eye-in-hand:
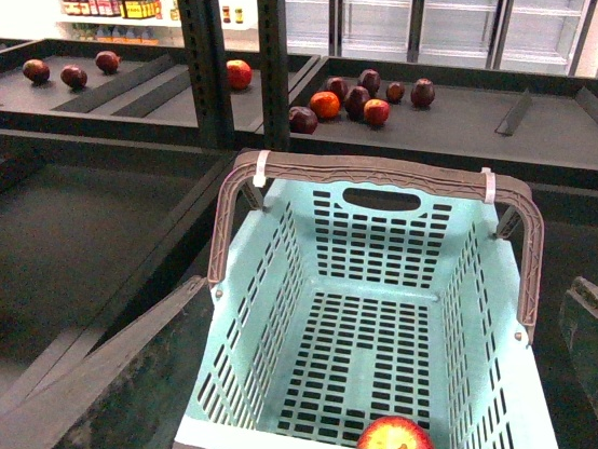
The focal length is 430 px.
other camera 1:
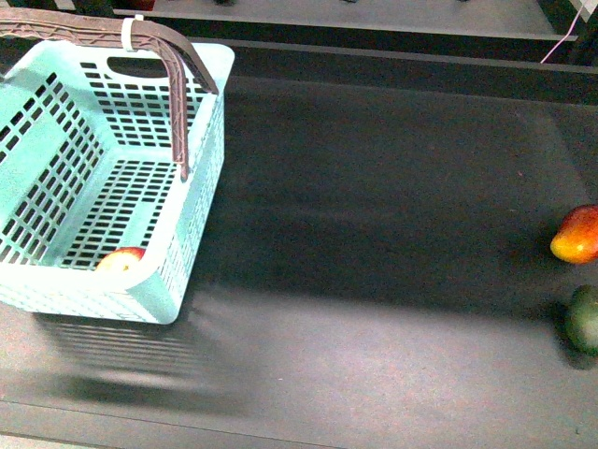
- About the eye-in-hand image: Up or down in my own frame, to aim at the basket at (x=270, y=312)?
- Down.
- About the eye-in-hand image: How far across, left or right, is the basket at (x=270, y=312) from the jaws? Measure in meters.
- 0.094m to the left.
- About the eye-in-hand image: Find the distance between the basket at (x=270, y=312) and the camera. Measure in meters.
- Approx. 0.501m.
